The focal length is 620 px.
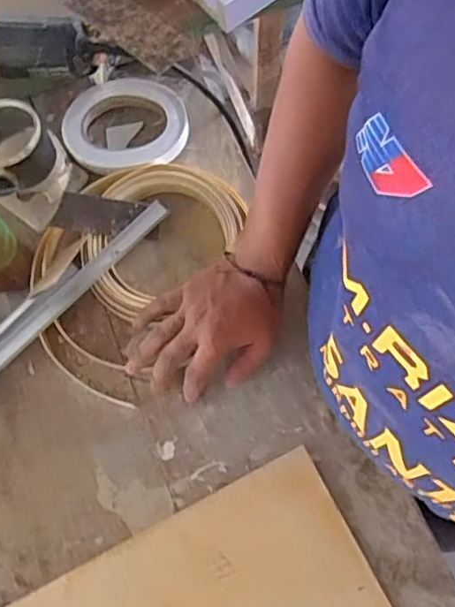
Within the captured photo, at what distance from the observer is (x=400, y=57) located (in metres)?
0.262

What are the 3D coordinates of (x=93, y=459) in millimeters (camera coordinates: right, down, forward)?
(-126, 144, 586)

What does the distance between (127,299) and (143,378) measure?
78mm

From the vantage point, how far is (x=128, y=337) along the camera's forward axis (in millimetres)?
621

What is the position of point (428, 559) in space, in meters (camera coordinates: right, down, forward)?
(0.168, 0.213, 0.545)

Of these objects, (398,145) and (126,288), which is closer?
(398,145)

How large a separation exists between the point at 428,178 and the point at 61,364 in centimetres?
43.7

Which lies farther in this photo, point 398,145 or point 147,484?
point 147,484

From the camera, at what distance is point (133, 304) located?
60.7 centimetres

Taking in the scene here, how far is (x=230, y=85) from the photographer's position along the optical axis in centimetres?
136.5

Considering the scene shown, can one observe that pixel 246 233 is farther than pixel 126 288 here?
No

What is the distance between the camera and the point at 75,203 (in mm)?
614

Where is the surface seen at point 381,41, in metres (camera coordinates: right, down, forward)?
(0.070, -0.120, 0.275)

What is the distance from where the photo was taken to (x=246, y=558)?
542mm

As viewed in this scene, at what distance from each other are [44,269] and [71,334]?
0.071 meters

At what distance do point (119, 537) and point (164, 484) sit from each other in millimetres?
59

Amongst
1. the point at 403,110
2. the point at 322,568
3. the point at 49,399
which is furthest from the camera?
the point at 49,399

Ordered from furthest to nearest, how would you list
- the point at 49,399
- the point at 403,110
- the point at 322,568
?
the point at 49,399
the point at 322,568
the point at 403,110

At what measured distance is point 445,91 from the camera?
0.798 feet

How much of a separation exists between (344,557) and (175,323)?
0.242 metres

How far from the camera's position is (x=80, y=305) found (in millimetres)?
617

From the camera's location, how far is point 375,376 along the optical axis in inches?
15.10

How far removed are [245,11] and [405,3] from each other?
17.33 inches
